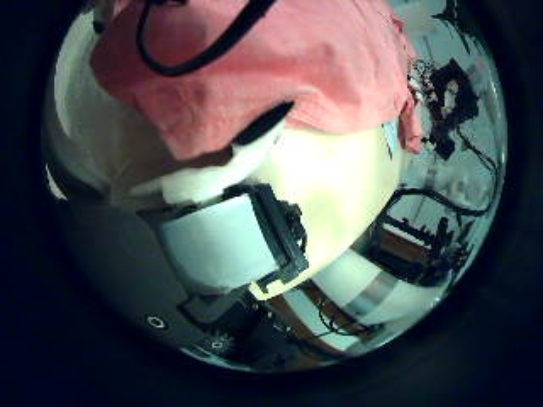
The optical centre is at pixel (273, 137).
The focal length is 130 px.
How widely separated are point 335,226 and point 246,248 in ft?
0.302

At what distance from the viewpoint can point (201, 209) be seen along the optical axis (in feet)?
0.173

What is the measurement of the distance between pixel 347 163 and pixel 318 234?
71mm

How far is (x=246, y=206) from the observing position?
0.062 m

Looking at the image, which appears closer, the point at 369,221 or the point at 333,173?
the point at 333,173

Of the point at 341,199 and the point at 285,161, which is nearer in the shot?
the point at 285,161

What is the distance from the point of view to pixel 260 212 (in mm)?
66

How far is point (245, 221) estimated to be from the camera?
0.062m

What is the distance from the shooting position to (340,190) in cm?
9.8

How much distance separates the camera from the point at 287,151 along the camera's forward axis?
71 millimetres

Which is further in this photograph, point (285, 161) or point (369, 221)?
point (369, 221)

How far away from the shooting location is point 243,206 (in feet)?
0.201

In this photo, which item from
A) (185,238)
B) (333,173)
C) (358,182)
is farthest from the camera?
(358,182)

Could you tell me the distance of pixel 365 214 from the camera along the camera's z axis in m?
0.142

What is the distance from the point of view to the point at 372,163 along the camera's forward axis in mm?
123

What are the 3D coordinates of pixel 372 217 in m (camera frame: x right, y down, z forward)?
(0.175, 0.142, 0.164)

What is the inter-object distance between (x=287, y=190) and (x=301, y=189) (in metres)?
0.010

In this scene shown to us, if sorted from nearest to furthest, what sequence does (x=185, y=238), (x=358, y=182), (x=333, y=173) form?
1. (x=185, y=238)
2. (x=333, y=173)
3. (x=358, y=182)

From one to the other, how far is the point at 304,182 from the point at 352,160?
0.054m

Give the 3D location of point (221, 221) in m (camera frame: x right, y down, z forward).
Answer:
(-0.027, 0.044, 0.057)

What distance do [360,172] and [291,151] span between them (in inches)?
3.59

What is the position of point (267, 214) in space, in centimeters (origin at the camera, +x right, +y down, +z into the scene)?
(-0.4, 4.4, 6.6)

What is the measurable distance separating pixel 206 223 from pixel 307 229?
0.255 feet
